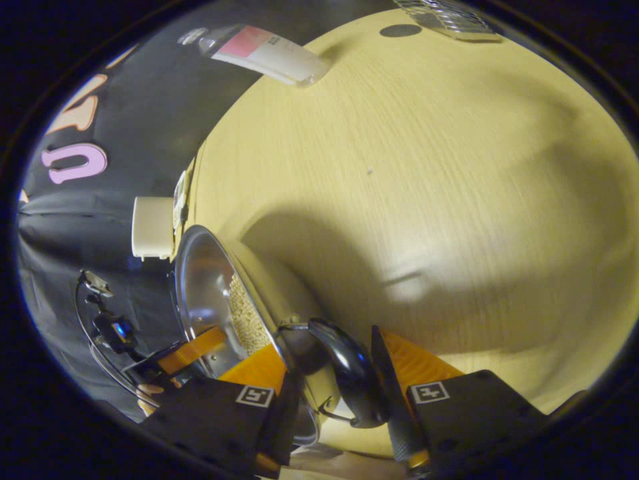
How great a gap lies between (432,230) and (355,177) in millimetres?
77

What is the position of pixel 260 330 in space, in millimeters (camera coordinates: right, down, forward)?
(-71, 119, 224)

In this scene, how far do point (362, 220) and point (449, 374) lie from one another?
0.424 ft

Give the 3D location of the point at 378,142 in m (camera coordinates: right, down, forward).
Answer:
(0.044, -0.087, 0.147)

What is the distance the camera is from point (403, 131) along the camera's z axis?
5.19 inches

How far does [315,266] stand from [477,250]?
5.22 inches

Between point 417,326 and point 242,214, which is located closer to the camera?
point 417,326

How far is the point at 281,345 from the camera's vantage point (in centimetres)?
9.7

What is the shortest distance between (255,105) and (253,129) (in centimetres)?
7.0

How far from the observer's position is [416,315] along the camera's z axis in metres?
0.127

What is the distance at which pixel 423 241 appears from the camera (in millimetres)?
126

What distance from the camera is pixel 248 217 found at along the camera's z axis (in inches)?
10.61

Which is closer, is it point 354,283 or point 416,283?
point 416,283

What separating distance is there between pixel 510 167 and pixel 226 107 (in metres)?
0.534

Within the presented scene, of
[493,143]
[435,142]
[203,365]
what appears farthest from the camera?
[203,365]

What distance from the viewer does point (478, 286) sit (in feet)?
0.330

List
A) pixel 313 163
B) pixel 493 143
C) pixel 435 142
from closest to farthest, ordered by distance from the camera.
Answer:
pixel 493 143
pixel 435 142
pixel 313 163

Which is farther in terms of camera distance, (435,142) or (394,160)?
(394,160)

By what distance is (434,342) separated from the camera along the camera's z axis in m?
0.116

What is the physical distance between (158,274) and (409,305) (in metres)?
1.242

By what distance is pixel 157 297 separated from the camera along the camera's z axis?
87.2 centimetres

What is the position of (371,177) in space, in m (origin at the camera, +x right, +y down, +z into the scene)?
(0.039, -0.054, 0.152)

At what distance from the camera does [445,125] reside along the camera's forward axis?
0.110 metres
